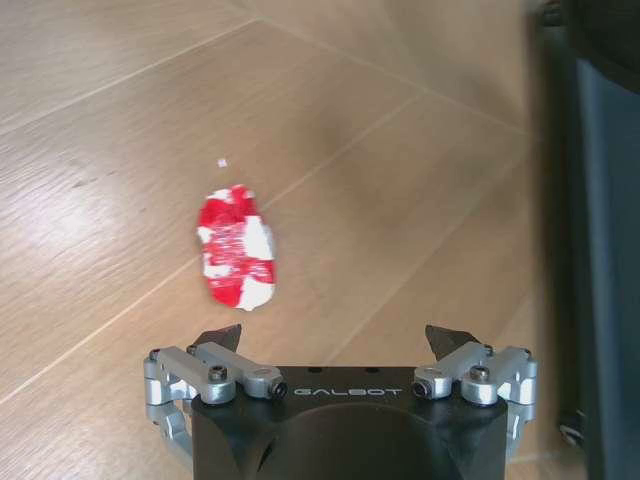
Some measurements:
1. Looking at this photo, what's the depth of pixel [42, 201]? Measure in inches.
10.6 in
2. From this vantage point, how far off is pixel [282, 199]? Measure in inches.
13.8 in
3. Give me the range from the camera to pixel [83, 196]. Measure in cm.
28.1 cm
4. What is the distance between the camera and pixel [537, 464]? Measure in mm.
453 mm
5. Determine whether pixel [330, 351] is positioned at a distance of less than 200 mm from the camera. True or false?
false
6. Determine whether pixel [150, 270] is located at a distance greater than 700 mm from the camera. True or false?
false
